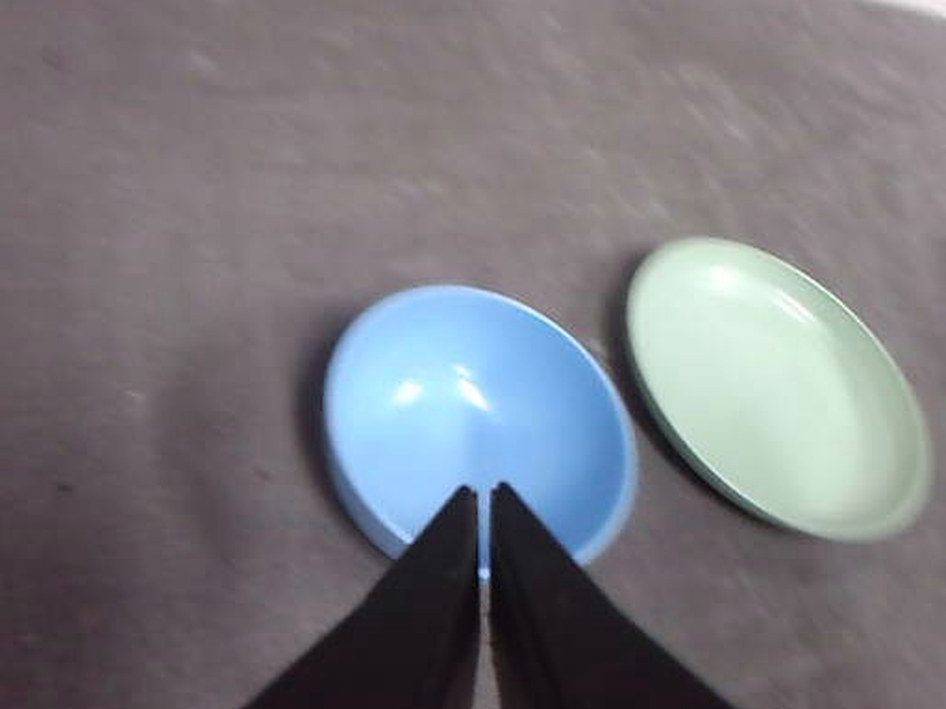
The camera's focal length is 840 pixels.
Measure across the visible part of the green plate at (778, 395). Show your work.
Real span ≈ 19.9 cm
Edge pixels: (645, 261), (906, 523)
Span in the image = √((906 - 645)² + (523 - 261)²) = 370 px
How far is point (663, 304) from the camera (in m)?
0.503
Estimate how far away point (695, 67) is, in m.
0.726
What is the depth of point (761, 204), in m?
0.637
